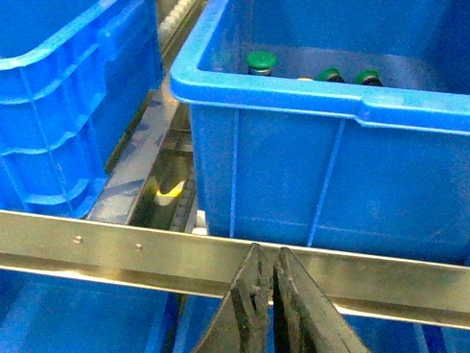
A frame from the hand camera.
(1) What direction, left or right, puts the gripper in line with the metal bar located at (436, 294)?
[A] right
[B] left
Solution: [A] right
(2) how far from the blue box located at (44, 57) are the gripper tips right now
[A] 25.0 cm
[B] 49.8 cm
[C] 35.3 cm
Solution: [A] 25.0 cm
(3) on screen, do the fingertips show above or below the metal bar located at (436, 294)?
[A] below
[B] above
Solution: [B] above
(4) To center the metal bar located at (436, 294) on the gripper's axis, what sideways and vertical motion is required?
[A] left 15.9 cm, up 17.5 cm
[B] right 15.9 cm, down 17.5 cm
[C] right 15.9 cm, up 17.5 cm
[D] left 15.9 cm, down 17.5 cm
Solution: [B] right 15.9 cm, down 17.5 cm
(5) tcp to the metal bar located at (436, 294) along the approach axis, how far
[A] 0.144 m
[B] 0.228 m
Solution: [A] 0.144 m
